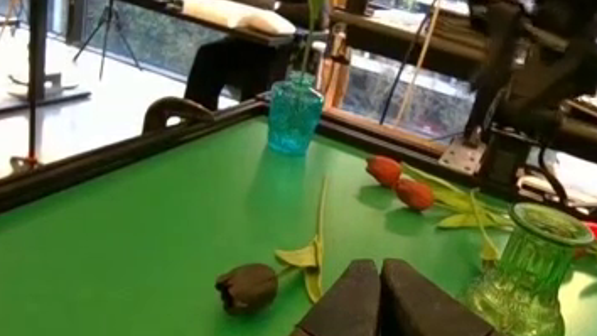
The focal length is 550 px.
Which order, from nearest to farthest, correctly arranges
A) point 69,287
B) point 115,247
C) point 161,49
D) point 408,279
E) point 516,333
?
point 408,279 → point 516,333 → point 69,287 → point 115,247 → point 161,49

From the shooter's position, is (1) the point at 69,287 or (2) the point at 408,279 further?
(1) the point at 69,287

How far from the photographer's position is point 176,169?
610 mm

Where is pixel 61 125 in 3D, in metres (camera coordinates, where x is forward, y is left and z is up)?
(3.128, 1.322, 0.232)

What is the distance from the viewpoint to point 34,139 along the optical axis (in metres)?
2.87

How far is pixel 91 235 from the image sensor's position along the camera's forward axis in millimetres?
454

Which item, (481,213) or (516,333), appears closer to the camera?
(516,333)

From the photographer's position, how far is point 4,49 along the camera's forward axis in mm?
3834

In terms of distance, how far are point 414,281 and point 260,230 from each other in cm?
43.9

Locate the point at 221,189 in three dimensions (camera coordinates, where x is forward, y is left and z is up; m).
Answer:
(0.589, 0.081, -0.024)

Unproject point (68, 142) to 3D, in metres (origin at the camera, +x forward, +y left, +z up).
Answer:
(2.942, 1.210, 0.130)

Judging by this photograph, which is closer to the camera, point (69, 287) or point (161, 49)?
point (69, 287)

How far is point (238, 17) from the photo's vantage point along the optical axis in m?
2.24

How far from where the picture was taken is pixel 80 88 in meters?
3.67

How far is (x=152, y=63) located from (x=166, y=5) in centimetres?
191.4

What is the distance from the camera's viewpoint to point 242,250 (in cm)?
48.4

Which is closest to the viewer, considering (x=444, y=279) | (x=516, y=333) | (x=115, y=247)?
(x=516, y=333)

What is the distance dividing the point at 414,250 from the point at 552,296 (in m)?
0.23

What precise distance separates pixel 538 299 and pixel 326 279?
0.19 meters

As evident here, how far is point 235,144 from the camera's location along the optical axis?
0.72m

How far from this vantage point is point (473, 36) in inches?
44.74

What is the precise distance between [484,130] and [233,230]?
16.46 inches

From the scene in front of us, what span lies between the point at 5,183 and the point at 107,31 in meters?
3.97
